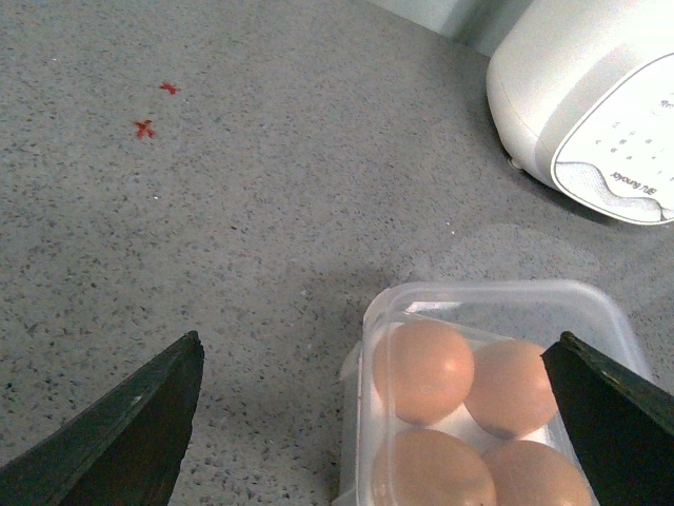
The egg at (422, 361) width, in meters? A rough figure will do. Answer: 0.04 meters or so.
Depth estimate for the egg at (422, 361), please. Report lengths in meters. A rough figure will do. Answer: I'd say 0.16 meters.
